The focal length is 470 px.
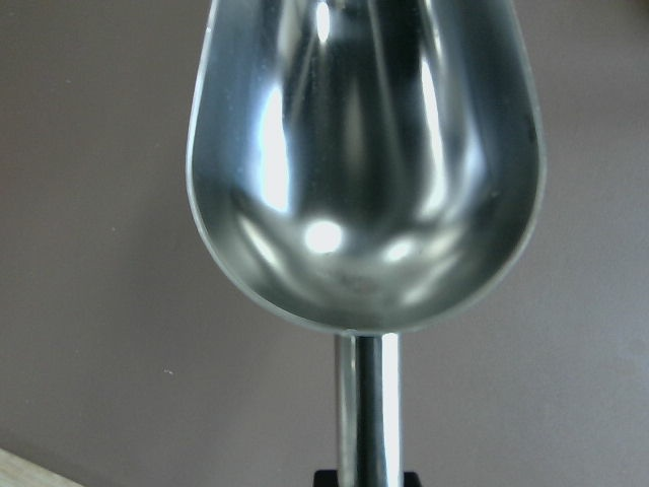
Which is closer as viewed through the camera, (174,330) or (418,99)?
(418,99)

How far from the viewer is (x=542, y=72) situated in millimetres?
298

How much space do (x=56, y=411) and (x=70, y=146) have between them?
0.167 metres

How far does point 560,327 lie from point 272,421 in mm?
196

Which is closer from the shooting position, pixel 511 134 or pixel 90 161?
pixel 511 134

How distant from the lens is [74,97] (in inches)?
11.38

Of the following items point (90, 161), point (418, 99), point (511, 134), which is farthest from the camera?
point (90, 161)

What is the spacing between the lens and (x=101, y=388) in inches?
11.64

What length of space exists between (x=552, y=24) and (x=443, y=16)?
0.775ft

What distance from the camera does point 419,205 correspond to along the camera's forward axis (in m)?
0.106

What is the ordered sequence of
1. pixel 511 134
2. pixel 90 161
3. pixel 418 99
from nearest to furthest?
pixel 418 99, pixel 511 134, pixel 90 161

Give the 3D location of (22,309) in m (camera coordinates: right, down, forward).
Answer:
(-0.189, 0.042, 0.292)

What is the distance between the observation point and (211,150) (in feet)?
0.365

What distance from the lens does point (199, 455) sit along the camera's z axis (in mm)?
299

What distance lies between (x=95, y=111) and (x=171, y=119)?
0.047 metres

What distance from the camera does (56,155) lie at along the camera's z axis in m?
0.290

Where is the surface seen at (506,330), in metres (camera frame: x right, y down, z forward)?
(0.117, 0.057, 0.304)

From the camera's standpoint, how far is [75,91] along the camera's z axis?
0.948 ft

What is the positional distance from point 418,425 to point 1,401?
0.265 m

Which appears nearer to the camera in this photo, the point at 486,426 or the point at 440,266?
the point at 440,266

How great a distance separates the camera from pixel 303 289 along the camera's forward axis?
10.5 centimetres

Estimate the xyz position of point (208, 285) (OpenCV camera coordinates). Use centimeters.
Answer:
(-7.4, 2.8, 29.6)

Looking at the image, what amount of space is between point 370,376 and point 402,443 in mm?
248
